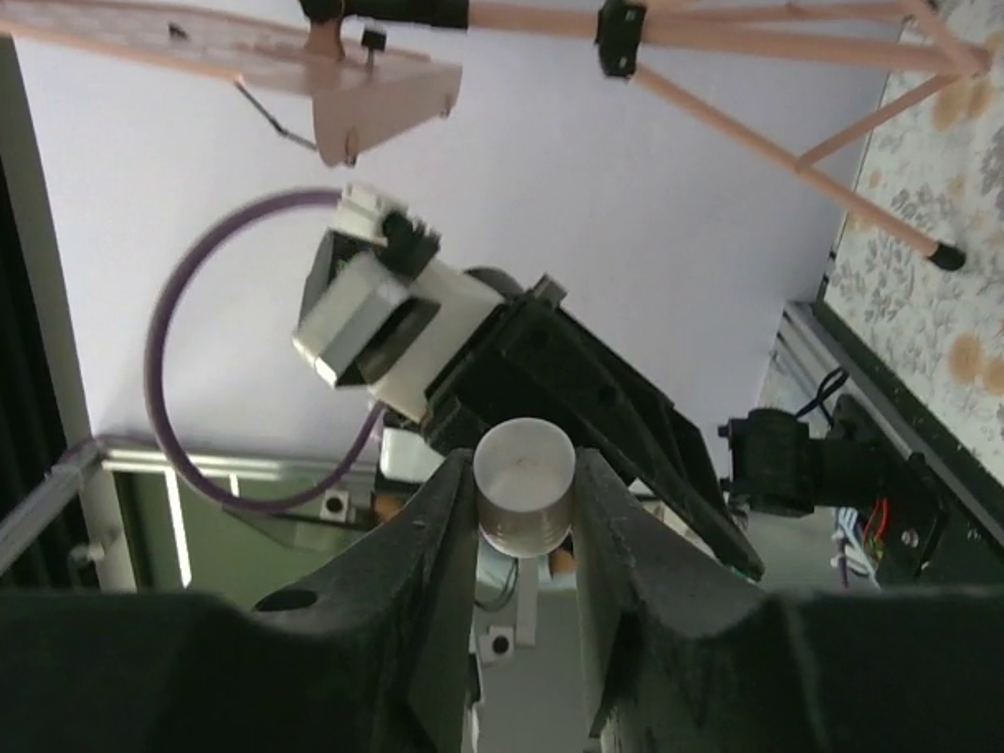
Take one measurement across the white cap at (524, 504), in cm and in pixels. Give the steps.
Actual size ≈ 2.6 cm
Edges: (524, 418), (524, 557)
Apparent size = 557 - 418 = 139 px
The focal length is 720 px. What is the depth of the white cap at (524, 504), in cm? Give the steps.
Depth = focal length × actual size / apparent size = 720 × 2.6 / 139 = 13.5 cm
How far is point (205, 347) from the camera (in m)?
0.928
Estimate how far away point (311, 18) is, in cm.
48.9
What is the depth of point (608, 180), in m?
0.829
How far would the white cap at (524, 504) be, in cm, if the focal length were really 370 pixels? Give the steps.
Depth = focal length × actual size / apparent size = 370 × 2.6 / 139 = 6.9 cm
